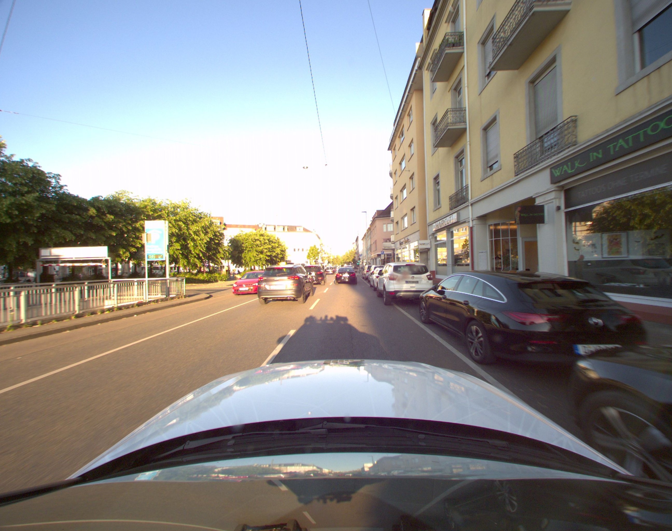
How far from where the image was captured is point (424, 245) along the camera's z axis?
19141 millimetres

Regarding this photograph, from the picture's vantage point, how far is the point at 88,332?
6669 mm

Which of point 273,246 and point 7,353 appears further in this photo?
point 273,246

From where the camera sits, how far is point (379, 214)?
54814 millimetres

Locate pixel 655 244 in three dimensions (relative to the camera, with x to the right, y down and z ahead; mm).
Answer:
(8795, -547, 7024)

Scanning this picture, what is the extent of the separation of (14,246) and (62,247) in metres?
2.12

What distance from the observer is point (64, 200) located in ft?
52.4

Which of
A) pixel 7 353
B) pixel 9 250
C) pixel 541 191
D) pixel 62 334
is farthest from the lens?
pixel 9 250

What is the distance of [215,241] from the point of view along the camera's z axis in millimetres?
26337

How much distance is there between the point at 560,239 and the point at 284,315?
8829 mm

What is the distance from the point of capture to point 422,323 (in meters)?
6.39

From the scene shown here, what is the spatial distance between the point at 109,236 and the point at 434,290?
71.9ft

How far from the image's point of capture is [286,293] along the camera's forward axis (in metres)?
9.78

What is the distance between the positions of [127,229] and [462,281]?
2332 centimetres

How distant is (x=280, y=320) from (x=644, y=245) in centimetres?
1047

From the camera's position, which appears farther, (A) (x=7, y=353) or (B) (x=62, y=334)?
(B) (x=62, y=334)

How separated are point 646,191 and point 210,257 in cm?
3071

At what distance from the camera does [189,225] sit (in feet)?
79.0

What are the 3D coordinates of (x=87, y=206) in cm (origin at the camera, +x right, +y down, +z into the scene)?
(-1651, -368, 1641)

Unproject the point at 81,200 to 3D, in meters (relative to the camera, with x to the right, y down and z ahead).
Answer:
(-16.99, -4.11, 16.47)

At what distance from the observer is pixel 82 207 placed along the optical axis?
17269 millimetres

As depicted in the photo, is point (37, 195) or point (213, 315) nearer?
point (213, 315)

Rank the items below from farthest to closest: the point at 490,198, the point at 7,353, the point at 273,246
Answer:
the point at 273,246 → the point at 490,198 → the point at 7,353
